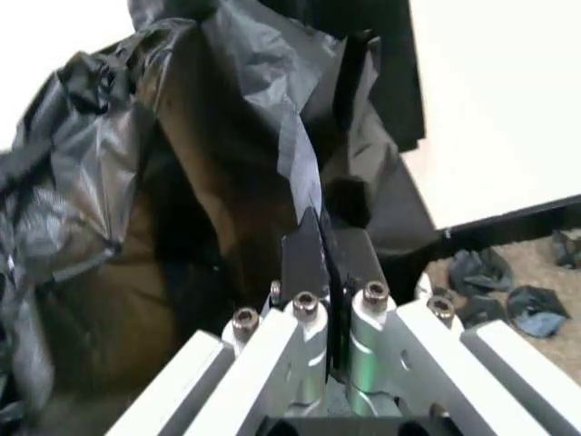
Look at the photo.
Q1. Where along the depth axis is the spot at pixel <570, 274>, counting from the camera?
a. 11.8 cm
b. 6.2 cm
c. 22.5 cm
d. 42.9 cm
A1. d. 42.9 cm

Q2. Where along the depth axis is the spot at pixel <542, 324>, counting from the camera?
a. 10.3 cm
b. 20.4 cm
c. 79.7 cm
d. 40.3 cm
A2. d. 40.3 cm

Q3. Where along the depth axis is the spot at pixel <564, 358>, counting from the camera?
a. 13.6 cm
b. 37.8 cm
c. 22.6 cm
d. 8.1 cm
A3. b. 37.8 cm

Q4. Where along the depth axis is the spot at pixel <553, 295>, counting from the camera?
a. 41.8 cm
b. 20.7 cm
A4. a. 41.8 cm

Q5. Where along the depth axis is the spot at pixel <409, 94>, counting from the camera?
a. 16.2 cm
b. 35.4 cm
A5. b. 35.4 cm

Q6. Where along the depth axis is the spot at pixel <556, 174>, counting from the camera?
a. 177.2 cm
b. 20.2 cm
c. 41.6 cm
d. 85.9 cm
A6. c. 41.6 cm

